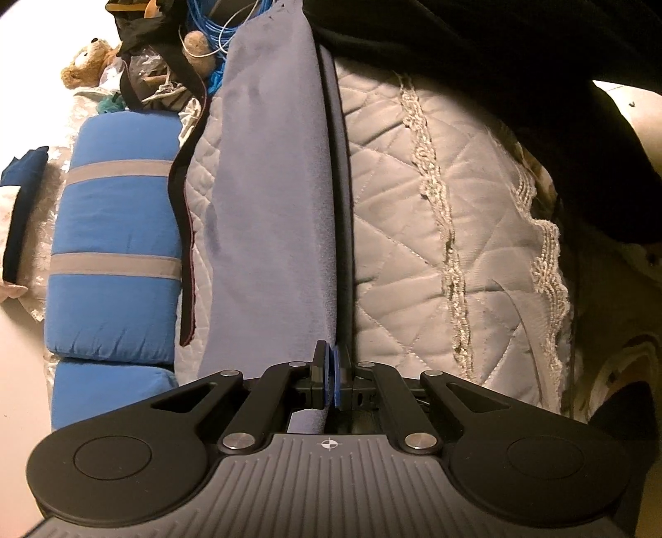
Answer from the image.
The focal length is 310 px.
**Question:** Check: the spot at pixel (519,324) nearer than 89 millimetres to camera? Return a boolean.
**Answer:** False

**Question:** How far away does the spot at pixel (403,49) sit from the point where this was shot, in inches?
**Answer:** I'd say 6.7 inches.

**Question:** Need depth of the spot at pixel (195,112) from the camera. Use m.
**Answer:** I'd estimate 0.580 metres.

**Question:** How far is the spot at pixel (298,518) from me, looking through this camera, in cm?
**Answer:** 3.7 centimetres from the camera.

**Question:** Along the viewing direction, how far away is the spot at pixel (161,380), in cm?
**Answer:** Looks like 51.3 centimetres.

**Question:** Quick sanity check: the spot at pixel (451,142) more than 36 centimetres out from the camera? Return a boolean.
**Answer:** False

